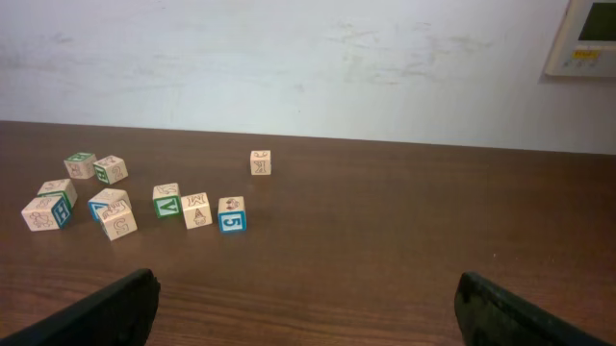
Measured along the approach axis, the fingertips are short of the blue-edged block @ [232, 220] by 24 cm.
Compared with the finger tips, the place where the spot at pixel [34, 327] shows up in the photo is lower.
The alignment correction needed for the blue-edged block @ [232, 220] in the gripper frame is 9 cm to the left and 13 cm down.
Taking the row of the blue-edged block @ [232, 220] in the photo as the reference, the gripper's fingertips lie below it.
